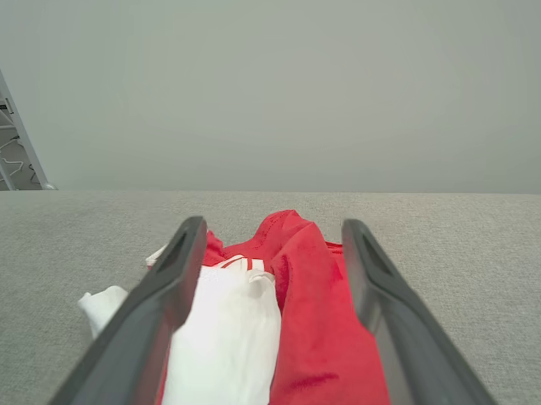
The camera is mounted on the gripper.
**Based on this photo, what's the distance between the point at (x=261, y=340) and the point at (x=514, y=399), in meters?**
Roughly 0.151 meters in a straight line.

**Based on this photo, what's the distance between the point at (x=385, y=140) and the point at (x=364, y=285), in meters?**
Roughly 0.553 meters in a straight line.

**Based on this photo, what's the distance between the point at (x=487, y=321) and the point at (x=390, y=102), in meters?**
Roughly 0.400 meters in a straight line.

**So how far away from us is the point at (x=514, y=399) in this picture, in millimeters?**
Maybe 199 millimeters.

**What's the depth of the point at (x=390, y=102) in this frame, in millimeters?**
Estimated at 559 millimeters.

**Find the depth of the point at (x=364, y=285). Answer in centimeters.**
About 8.4 centimeters from the camera.

